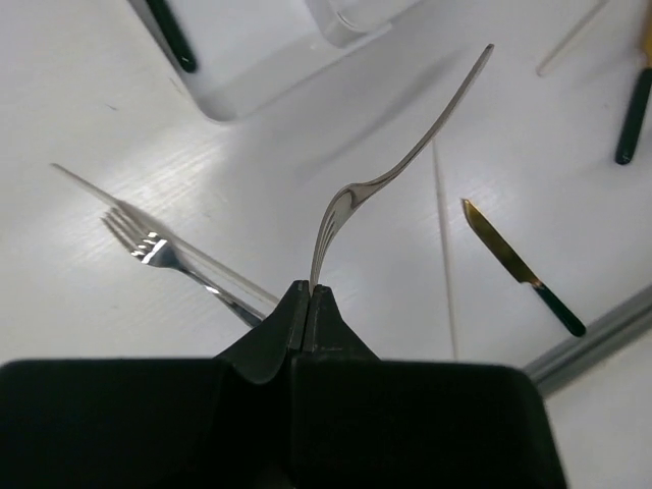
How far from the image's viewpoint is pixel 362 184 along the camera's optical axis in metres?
0.32

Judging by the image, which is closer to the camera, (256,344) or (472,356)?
(256,344)

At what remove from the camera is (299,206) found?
31.5 cm

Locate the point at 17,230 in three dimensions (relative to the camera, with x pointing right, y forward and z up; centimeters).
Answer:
(-21.7, 27.9, 1.2)

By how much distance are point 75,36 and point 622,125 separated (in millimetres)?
441

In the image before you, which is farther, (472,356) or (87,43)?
(472,356)

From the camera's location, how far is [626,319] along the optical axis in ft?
1.37

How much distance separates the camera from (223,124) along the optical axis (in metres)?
0.29

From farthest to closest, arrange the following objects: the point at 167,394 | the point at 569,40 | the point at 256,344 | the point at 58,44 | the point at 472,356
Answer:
1. the point at 472,356
2. the point at 569,40
3. the point at 58,44
4. the point at 256,344
5. the point at 167,394

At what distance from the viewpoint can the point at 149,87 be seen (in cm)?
27.3

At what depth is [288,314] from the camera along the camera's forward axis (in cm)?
10.8

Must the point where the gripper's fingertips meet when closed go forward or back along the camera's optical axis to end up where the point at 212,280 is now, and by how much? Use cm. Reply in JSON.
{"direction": "forward", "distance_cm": 16.7}

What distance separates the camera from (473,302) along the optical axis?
37.1 centimetres

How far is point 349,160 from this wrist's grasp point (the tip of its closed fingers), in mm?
187

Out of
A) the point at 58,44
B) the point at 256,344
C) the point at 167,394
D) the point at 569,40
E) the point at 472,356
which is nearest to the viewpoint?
the point at 167,394

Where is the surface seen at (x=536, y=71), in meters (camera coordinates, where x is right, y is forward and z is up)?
(0.173, 0.327, 0.145)

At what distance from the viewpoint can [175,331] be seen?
321 mm

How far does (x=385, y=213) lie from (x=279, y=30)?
0.16 metres

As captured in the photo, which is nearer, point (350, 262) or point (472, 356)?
point (350, 262)

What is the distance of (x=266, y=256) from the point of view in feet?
1.05

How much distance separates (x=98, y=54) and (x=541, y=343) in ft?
1.49

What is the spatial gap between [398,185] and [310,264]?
0.318 ft

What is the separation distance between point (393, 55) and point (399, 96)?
0.03m

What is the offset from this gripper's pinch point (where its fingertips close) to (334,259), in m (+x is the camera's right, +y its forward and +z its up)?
(0.013, 0.184, 0.007)

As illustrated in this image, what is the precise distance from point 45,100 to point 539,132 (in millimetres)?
378

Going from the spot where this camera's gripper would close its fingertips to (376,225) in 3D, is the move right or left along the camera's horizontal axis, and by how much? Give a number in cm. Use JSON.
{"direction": "right", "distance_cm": 4.8}

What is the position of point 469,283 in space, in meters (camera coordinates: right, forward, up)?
(0.131, 0.365, -0.032)
